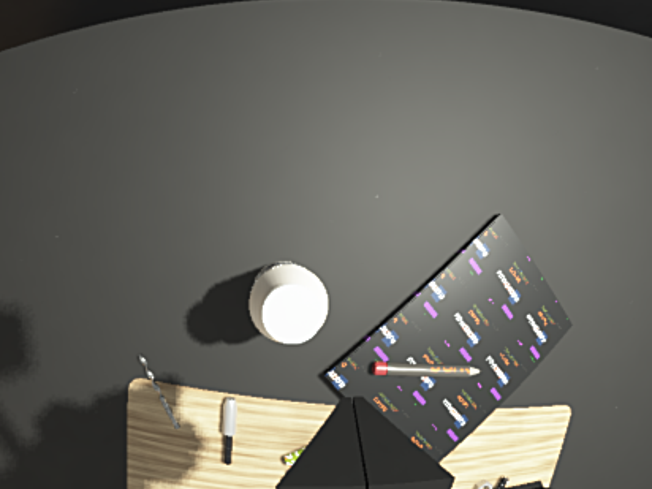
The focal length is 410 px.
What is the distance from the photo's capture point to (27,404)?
0.917 feet

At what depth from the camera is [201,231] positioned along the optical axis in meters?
0.306

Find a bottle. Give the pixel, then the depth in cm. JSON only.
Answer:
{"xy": [287, 303], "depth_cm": 20.3}

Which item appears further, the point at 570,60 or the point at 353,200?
the point at 570,60

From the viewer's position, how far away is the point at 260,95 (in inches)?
12.30

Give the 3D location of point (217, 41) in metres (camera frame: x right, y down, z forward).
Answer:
(-0.091, -0.169, 0.307)

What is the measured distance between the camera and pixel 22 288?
28.1 cm

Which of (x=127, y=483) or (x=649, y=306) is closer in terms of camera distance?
(x=127, y=483)

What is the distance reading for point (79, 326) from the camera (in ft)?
0.950

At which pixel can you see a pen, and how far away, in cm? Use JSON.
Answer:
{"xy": [423, 369], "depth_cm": 30.7}

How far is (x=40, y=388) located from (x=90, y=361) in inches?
2.46

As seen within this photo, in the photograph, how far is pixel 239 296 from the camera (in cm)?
30.9

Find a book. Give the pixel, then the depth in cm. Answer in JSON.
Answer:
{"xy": [462, 326], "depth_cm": 32.4}

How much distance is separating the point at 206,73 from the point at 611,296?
1.478ft

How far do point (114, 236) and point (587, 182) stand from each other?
442 millimetres

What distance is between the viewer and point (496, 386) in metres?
0.329

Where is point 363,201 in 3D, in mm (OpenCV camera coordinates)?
(29, -34, 324)

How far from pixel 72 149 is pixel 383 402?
328 mm

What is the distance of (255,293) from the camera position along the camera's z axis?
0.229 m

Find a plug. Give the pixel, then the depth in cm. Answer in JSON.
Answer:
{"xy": [230, 426], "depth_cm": 29.6}
